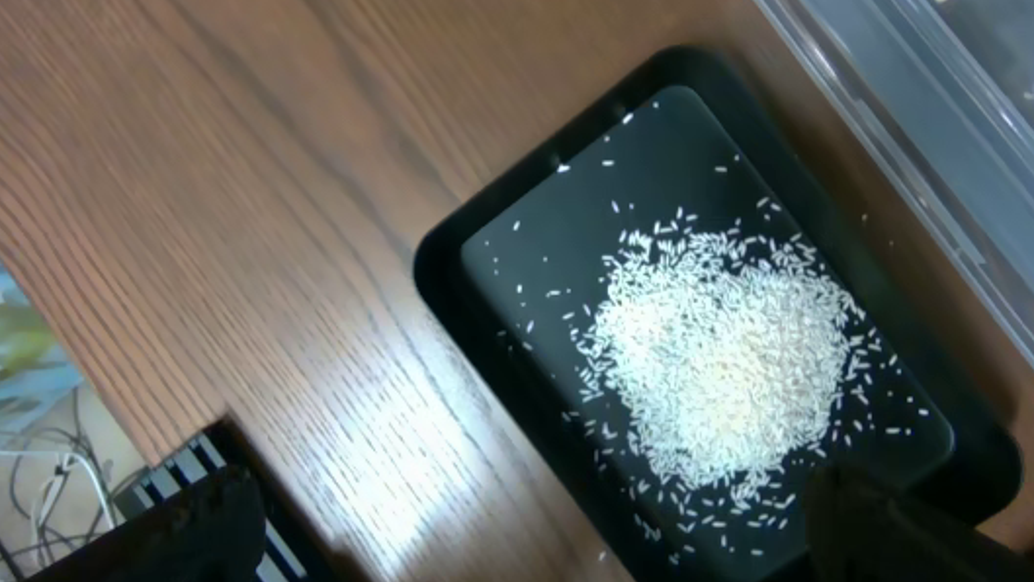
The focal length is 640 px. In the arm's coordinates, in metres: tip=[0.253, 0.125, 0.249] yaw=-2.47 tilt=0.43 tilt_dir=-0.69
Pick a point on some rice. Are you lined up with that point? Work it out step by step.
Rice: pixel (730, 360)
Spot straight below the gripper: (571, 314)
Error right in the picture ≈ 0.086 m
Error up in the picture ≈ -0.024 m
Picture right, in the arm's axes = (cos(yaw), sin(yaw)) = (cos(-2.47), sin(-2.47)) = (-0.783, -0.622)
Picture up, in the arm's axes = (-sin(yaw), cos(yaw)) = (0.622, -0.783)
Move = error right * picture right + error up * picture up = 0.086 * (-0.783, -0.622) + (-0.024) * (0.622, -0.783) = (-0.082, -0.035) m
Goal = tip + move = (0.253, 0.125) + (-0.082, -0.035) = (0.171, 0.090) m
Length of the move = sqrt((-0.082)^2 + (-0.035)^2) = 0.089 m
Lined up (within 0.02 m)? 0.089 >= 0.02, so no
